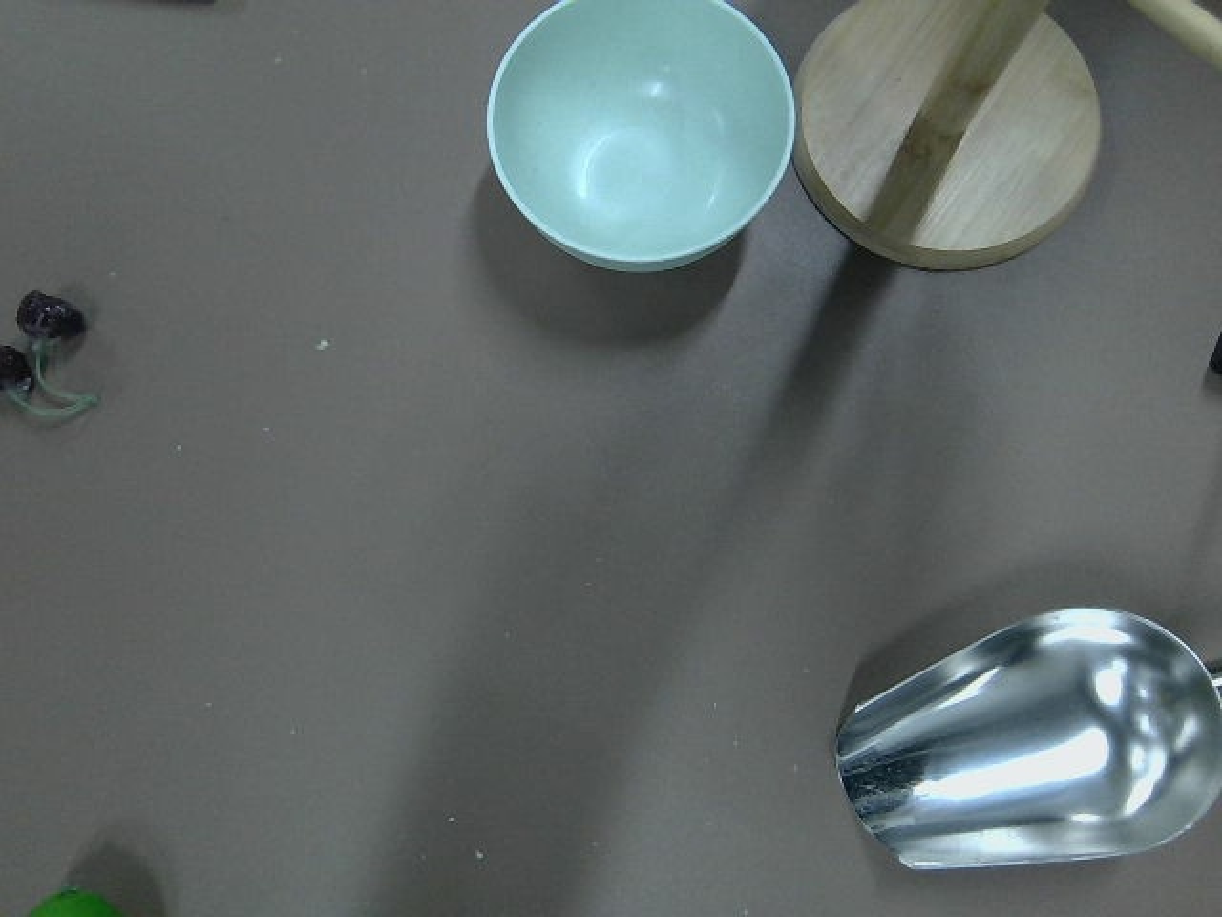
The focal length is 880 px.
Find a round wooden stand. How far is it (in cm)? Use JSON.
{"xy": [948, 144], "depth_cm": 42.5}
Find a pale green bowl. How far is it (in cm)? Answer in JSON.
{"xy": [642, 113], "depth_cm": 43.3}
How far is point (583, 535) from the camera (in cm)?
41.1
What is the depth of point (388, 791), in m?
0.393
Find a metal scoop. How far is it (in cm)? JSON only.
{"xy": [1062, 740], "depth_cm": 37.2}
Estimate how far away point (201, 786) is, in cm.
39.6
